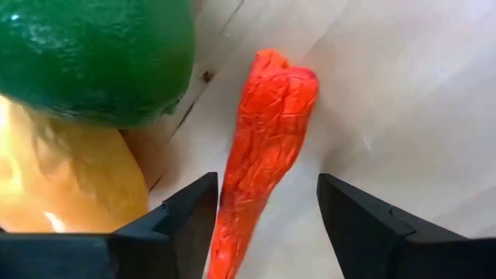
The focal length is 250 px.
1. To line the green round fruit at (92, 57) up horizontally with the red chili at (263, 155) in the image, which way should it not slide, left or right?
A) right
B) left
B
2. If the image is split into two equal columns numbered 0 and 1 from the left, which holds the green round fruit at (92, 57), column 0 or column 1?
A) column 0
B) column 1
A
3. Would the camera flash's light be stronger by the time it reached the green round fruit at (92, 57) than at the red chili at (263, 155)?
A) yes
B) no
A
